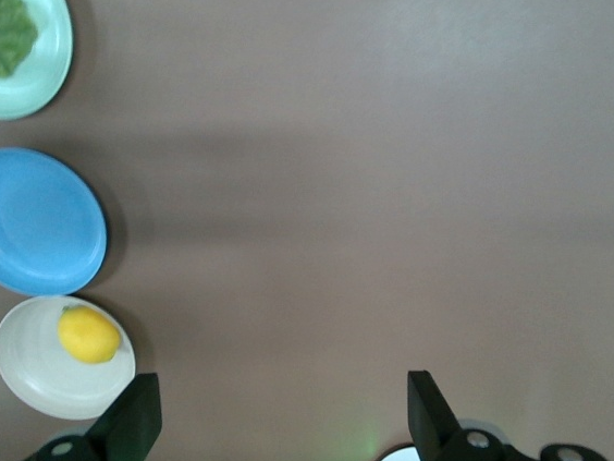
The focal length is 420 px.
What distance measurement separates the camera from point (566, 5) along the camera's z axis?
0.421m

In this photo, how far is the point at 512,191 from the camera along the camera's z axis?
491 millimetres

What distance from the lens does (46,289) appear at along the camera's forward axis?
21.89 inches

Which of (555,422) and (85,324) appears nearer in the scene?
(85,324)

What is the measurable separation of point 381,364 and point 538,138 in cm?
35.0

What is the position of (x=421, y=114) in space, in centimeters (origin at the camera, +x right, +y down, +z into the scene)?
(12.9, -13.0, 46.9)

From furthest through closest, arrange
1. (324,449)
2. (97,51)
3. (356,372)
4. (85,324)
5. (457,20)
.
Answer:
(324,449) > (356,372) > (85,324) > (97,51) > (457,20)

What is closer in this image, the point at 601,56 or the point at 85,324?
the point at 601,56

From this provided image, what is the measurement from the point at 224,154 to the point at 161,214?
4.53 inches

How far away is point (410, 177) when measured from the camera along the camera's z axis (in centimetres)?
49.4

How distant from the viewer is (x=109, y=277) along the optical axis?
1.863ft

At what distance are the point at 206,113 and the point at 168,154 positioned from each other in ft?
0.226

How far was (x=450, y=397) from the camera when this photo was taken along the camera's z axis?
597mm

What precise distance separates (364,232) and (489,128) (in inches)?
7.36

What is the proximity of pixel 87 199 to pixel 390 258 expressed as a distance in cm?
37.9

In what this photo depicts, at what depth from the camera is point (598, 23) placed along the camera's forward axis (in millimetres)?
425

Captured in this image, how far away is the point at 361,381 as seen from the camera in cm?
59.8

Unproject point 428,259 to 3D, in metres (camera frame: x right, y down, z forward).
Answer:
(0.153, 0.037, 0.528)

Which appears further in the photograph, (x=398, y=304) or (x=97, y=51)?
(x=398, y=304)

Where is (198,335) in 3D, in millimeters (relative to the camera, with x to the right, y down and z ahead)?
(-151, 145, 589)

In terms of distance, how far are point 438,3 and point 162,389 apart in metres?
0.618

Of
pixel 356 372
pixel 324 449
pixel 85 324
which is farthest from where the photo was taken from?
pixel 324 449

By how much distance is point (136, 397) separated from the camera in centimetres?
13.2
